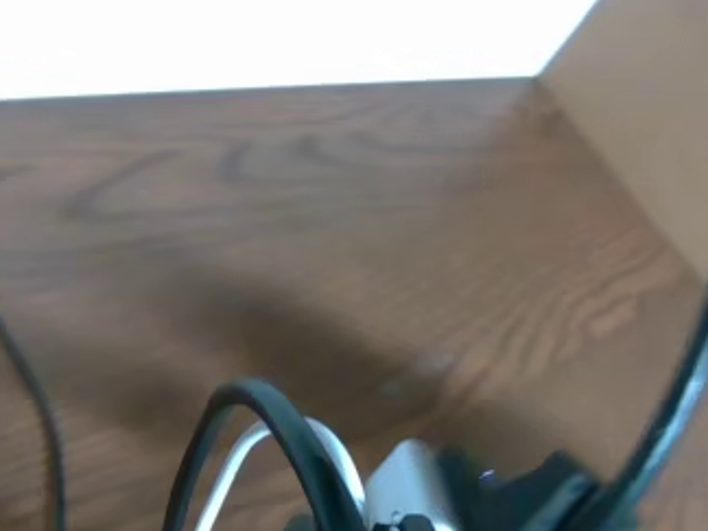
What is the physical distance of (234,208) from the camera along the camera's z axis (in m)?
0.558

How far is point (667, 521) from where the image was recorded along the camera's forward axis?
0.588m

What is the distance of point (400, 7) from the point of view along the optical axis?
0.689 m

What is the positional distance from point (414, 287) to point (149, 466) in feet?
0.918

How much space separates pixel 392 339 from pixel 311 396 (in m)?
0.097

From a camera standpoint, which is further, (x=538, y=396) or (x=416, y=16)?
(x=416, y=16)

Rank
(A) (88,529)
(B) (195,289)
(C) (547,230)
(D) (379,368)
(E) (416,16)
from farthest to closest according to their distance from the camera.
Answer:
(C) (547,230) > (E) (416,16) > (D) (379,368) > (B) (195,289) > (A) (88,529)

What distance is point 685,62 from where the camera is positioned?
0.832 m

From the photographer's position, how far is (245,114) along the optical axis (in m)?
0.634

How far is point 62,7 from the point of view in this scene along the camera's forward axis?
0.481 meters

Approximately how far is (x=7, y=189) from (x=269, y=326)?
19.5 cm

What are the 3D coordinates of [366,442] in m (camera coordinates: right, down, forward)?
(0.008, 0.122, 0.484)

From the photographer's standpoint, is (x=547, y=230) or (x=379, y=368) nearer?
(x=379, y=368)

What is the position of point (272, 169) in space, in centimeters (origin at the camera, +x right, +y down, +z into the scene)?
(-6.9, -8.1, 60.7)

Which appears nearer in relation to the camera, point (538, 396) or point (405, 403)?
point (405, 403)

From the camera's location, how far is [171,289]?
0.485m

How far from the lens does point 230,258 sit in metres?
0.526

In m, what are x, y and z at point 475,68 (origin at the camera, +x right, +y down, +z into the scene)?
(0.146, -0.236, 0.866)

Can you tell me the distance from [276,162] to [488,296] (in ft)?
0.734

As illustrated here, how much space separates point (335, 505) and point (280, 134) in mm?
581

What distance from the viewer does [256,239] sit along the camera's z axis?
1.802 ft

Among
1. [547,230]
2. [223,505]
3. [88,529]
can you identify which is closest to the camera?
[88,529]

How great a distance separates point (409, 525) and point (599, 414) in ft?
1.931
